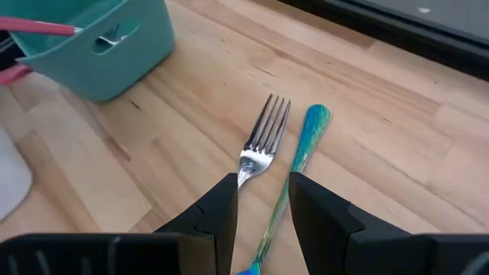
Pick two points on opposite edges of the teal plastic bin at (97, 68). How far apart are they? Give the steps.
Actual size ≈ 14.7 cm
Opposite edges: (23, 50), (170, 50)
Apparent size = 170 − 23 = 147 px
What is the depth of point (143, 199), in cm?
20.4
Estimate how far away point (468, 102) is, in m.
0.19
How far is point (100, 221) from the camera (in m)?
0.20
